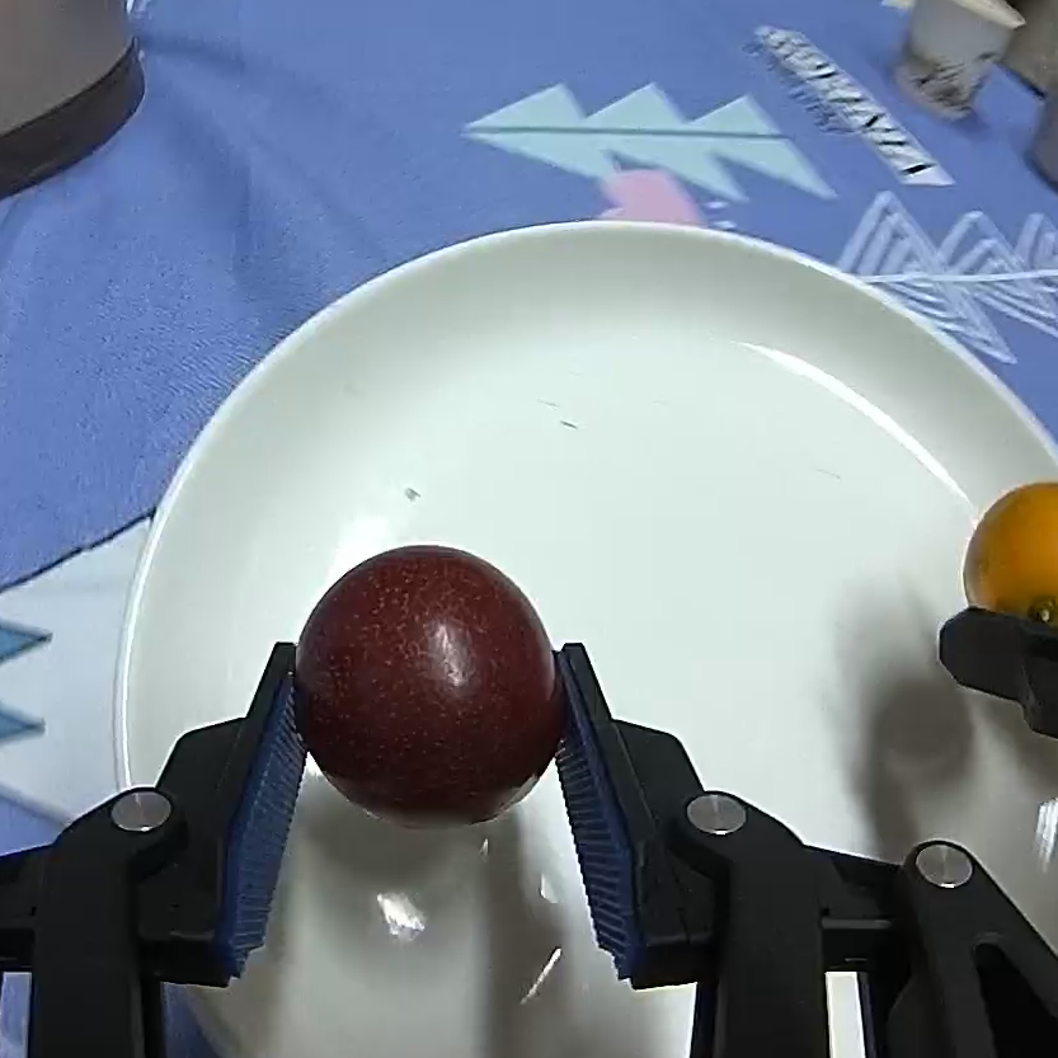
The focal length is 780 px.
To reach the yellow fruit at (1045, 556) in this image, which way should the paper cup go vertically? down
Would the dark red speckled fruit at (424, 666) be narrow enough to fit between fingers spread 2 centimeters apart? no
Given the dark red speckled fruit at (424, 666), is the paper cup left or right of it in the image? right
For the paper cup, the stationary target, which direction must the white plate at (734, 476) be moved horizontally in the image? right
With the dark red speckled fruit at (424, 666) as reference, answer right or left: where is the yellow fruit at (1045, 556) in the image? right
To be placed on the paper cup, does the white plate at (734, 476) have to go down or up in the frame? up
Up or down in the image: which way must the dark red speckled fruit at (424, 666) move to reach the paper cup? up
